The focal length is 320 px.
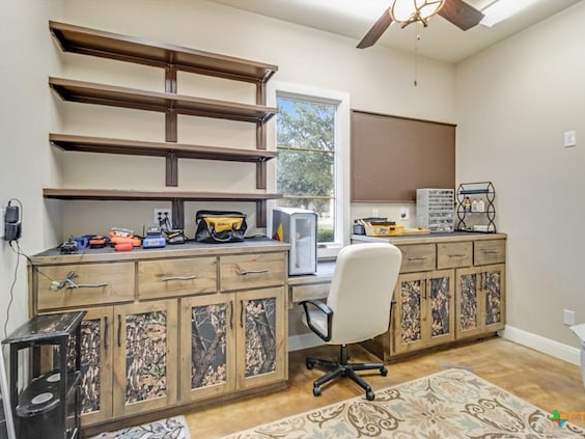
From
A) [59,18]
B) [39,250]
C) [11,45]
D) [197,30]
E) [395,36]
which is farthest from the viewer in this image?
[395,36]

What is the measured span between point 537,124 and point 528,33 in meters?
0.83

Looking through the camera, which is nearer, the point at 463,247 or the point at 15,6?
the point at 15,6

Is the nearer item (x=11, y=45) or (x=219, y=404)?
(x=11, y=45)

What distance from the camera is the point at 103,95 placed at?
218 cm

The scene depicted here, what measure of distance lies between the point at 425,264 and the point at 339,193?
3.21 feet

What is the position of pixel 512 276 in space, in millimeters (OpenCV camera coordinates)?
(2109, 545, 2968)

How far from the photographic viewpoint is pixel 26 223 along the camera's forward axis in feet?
5.37

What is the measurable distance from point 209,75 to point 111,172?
1.03m

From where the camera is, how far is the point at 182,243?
85.0 inches

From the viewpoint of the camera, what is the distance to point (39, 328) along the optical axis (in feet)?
4.80

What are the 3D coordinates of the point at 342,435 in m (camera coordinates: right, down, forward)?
(0.28, 1.17, 1.73)

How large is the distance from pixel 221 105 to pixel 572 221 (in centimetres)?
290

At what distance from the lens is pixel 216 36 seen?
2.55 meters

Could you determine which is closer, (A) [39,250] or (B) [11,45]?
(B) [11,45]

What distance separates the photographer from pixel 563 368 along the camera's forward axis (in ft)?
7.81

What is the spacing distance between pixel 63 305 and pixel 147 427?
83cm

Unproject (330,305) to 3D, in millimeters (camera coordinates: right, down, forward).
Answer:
(242, 542, 2008)

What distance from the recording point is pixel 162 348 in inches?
74.1

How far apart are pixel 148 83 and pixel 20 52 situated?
860 mm

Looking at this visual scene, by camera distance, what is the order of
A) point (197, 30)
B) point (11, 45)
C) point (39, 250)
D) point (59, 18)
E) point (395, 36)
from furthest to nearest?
point (395, 36)
point (197, 30)
point (59, 18)
point (39, 250)
point (11, 45)

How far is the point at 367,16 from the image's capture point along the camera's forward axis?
264cm

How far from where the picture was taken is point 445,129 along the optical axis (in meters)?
3.45
